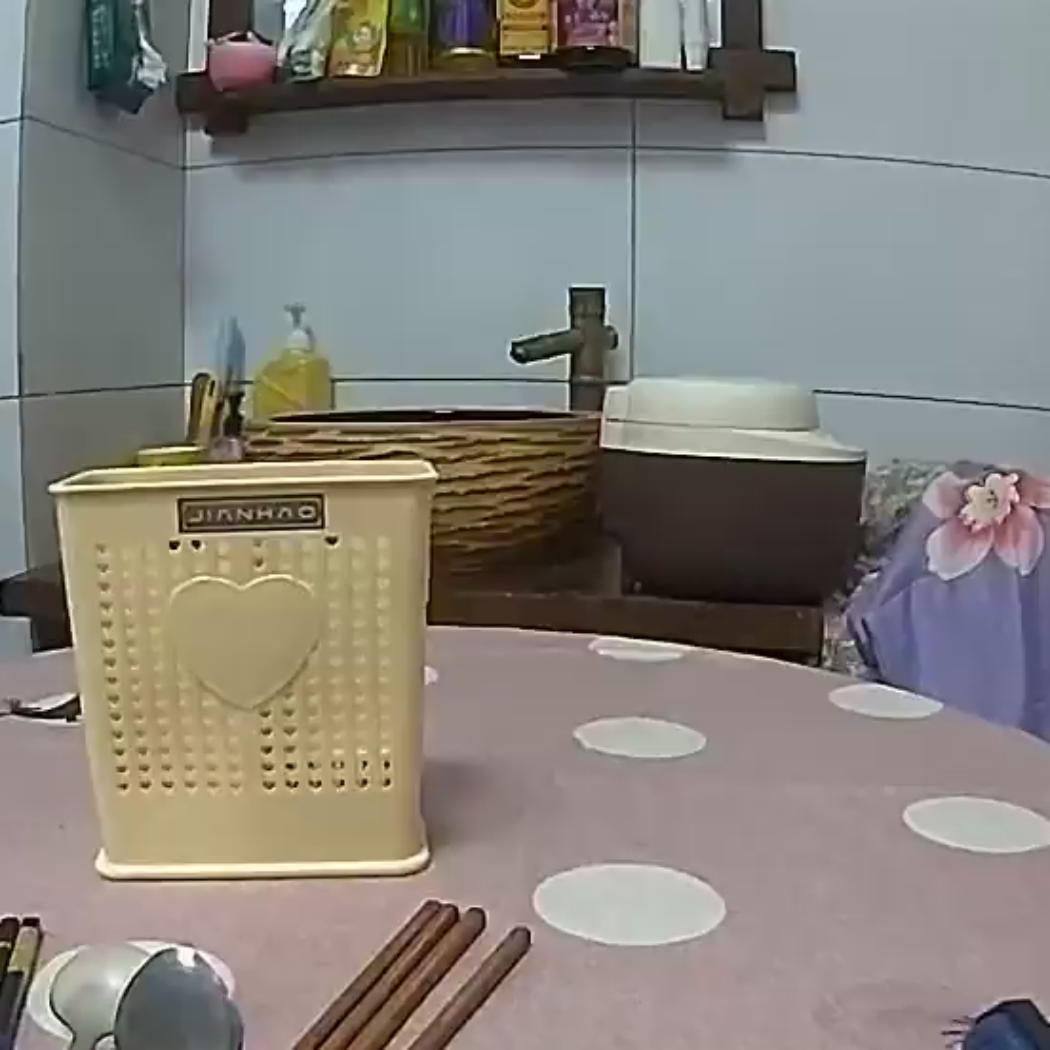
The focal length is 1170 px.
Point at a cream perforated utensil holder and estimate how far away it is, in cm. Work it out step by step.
Position in the image: (244, 607)
Endpoints: (79, 671), (424, 666)
Apparent size = √((424 - 79)² + (671 - 666)²) = 345 px
Physical size ≈ 13.0 cm
Depth = focal length × physical size / apparent size = 1170 × 13.0 / 345 = 44.1 cm
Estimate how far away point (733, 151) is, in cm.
130.8
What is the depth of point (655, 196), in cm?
134.0
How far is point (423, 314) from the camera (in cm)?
142.6
